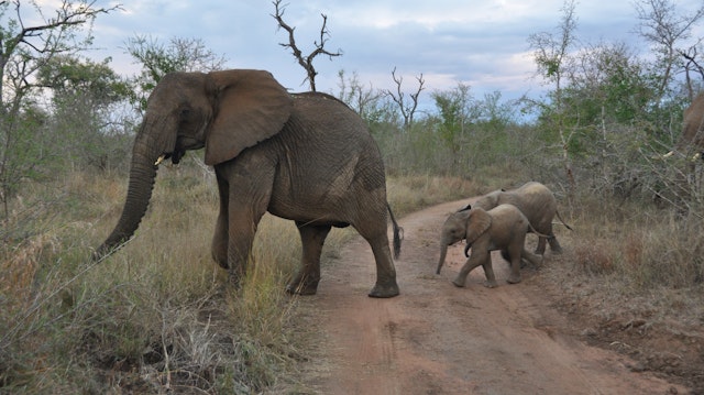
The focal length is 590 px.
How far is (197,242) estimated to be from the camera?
6.75 meters

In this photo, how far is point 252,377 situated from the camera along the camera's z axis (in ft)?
12.8

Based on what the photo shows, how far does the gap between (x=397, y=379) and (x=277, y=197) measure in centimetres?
237

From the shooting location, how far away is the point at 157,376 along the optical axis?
136 inches

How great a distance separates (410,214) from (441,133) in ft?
27.2

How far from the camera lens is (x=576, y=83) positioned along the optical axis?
12211 mm

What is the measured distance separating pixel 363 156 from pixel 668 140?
23.0ft

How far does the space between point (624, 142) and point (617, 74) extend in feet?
11.1

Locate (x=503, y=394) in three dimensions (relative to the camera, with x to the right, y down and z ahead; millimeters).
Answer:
(1021, 1329, 3961)

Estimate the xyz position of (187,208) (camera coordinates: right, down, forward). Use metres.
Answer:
(-2.82, 0.19, 10.08)

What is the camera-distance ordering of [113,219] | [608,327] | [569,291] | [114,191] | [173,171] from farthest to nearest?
[173,171] → [114,191] → [113,219] → [569,291] → [608,327]

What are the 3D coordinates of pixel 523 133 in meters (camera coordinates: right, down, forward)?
(7.14, -2.66, 24.52)

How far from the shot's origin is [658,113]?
11.0 meters

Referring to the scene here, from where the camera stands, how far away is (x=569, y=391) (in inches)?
159

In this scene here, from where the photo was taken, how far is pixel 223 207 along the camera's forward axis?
6.01 meters

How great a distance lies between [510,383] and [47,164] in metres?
4.71

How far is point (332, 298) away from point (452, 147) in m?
15.8

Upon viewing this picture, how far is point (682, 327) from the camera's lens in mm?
4805

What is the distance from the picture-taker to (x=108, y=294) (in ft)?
12.8

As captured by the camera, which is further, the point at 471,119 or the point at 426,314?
the point at 471,119

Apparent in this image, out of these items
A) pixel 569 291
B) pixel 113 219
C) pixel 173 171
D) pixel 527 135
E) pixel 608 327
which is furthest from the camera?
pixel 527 135

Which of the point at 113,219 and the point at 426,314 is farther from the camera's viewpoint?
the point at 113,219

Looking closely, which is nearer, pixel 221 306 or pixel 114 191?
pixel 221 306
